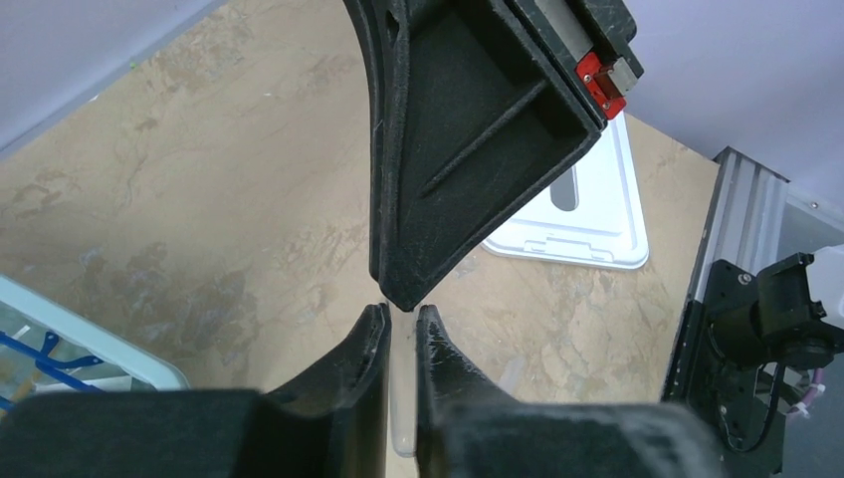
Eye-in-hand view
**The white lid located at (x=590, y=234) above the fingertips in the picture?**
yes

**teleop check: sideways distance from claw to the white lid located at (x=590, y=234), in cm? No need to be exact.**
right 20 cm

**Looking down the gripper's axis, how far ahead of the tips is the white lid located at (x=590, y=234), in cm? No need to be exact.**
around 27 cm

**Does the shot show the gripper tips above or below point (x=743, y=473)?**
above

